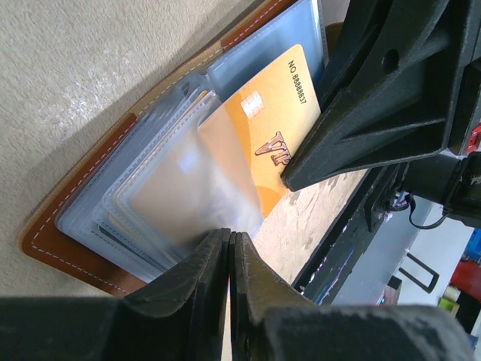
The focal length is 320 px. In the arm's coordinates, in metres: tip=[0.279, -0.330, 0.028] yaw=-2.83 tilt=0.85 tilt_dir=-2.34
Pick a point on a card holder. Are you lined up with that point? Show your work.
Card holder: pixel (48, 244)
Going straight down, the gripper lands at: (192, 214)
Gap right in the image ≈ -0.065 m
Gap up in the image ≈ 0.022 m, after correcting for the viewing angle (in raw pixels, the point is below the landing spot)
Image right, in the arm's axes = (cos(yaw), sin(yaw)) = (cos(-2.83), sin(-2.83)) = (-0.952, -0.307)
Image up, in the arm's axes = (-sin(yaw), cos(yaw)) = (0.307, -0.952)
Move = gap right * image right + gap up * image up = -0.065 * (-0.952, -0.307) + 0.022 * (0.307, -0.952) = (0.069, -0.001) m
Goal = tip + move = (0.279, -0.330) + (0.069, -0.001) = (0.348, -0.331) m
Distance to move = sqrt(0.069^2 + (-0.001)^2) = 0.069 m
Lined up (within 0.02 m)? 0.069 >= 0.02, so no
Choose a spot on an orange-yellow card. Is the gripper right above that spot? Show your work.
Orange-yellow card: pixel (271, 109)
Going straight down, the gripper lands at: (192, 214)
Gap right in the image ≈ 0.023 m
Gap up in the image ≈ 0.055 m
Image right, in the arm's axes = (cos(yaw), sin(yaw)) = (cos(-2.83), sin(-2.83)) = (-0.952, -0.307)
Image up, in the arm's axes = (-sin(yaw), cos(yaw)) = (0.307, -0.952)
Move = gap right * image right + gap up * image up = 0.023 * (-0.952, -0.307) + 0.055 * (0.307, -0.952) = (-0.005, -0.059) m
Goal = tip + move = (0.279, -0.330) + (-0.005, -0.059) = (0.274, -0.389) m
Distance to move = sqrt((-0.005)^2 + (-0.059)^2) = 0.059 m
Lined up (within 0.02 m)? 0.059 >= 0.02, so no
